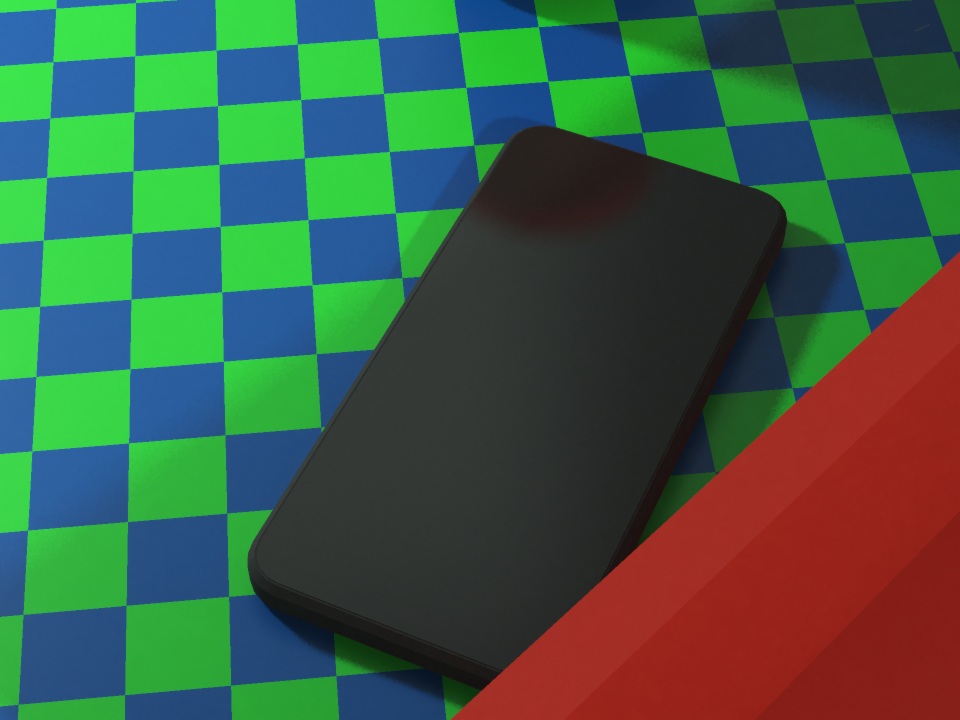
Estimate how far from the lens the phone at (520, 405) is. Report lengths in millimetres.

416 mm

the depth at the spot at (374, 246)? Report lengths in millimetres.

456 mm

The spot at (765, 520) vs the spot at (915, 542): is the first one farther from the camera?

No

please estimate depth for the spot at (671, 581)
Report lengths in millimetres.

309 mm

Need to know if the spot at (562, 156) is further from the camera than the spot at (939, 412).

Yes

